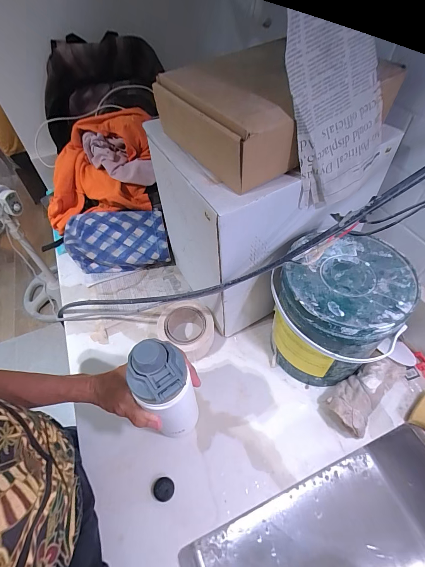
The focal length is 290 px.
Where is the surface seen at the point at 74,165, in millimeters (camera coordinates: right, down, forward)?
(-350, -301, 731)

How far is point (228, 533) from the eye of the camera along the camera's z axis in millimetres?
562

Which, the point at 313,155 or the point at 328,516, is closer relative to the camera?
the point at 313,155

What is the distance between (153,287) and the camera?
653 millimetres

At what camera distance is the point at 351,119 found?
0.35 meters

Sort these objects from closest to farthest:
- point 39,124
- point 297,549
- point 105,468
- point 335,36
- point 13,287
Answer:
1. point 335,36
2. point 105,468
3. point 297,549
4. point 39,124
5. point 13,287

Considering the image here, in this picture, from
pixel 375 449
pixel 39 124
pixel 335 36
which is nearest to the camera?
pixel 335 36

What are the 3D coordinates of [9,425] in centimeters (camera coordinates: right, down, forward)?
(-19.9, 13.9, 28.2)

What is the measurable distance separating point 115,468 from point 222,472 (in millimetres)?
166

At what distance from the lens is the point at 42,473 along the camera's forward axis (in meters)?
0.30

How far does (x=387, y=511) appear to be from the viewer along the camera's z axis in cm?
56.2

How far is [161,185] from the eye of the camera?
50.2cm

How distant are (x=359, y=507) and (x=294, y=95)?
2.415ft

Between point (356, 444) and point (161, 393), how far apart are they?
1.125 feet

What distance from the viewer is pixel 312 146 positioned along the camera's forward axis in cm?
33.9

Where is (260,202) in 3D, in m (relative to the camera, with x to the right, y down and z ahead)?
(0.059, -0.099, 0.352)

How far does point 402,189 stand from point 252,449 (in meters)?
0.41

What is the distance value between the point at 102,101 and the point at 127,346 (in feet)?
2.12

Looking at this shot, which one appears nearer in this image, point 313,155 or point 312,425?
point 313,155

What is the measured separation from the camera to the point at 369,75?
0.35m

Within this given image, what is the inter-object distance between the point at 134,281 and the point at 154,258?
0.08m

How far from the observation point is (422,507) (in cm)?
54.6
